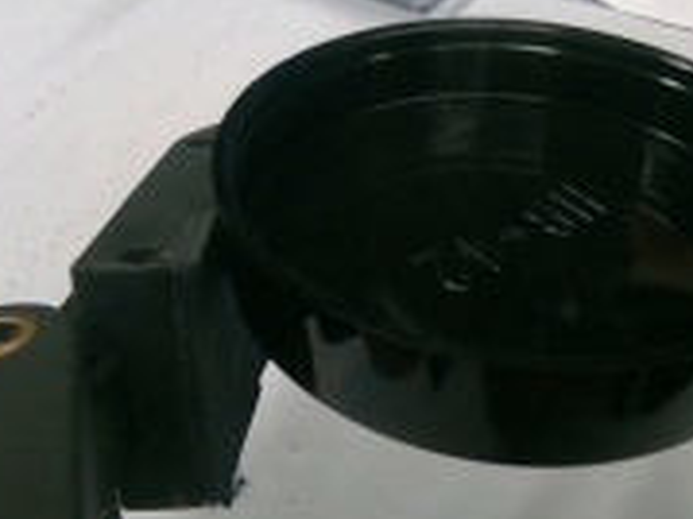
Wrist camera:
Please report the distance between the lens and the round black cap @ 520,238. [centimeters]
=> Roughly 10.1 cm from the viewpoint.
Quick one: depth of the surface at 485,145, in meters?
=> 0.113 m or so.
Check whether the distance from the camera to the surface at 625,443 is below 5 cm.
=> Nope.
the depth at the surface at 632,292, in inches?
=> 3.7 in or so.
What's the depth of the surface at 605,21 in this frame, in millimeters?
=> 198 mm, roughly.
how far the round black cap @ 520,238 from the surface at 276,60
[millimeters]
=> Estimated: 131 mm.
